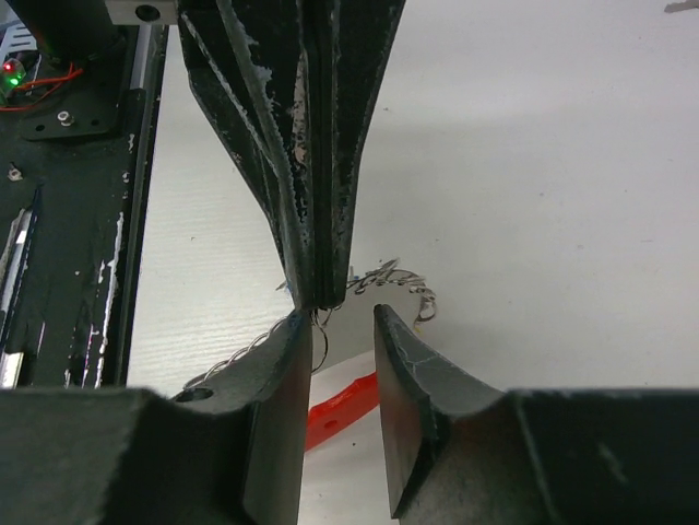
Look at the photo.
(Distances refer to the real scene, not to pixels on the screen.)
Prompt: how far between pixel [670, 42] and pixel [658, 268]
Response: 21.3 cm.

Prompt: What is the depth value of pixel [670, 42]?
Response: 34.4 cm.

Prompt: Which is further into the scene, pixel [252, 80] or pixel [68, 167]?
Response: Pixel [68, 167].

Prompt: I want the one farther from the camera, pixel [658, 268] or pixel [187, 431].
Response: Pixel [658, 268].

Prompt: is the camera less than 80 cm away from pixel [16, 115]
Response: Yes.

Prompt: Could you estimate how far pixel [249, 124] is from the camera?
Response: 9.9 cm.

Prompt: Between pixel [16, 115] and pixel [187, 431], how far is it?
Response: 38.4 cm.

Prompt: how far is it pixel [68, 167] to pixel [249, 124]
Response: 26.9 cm.

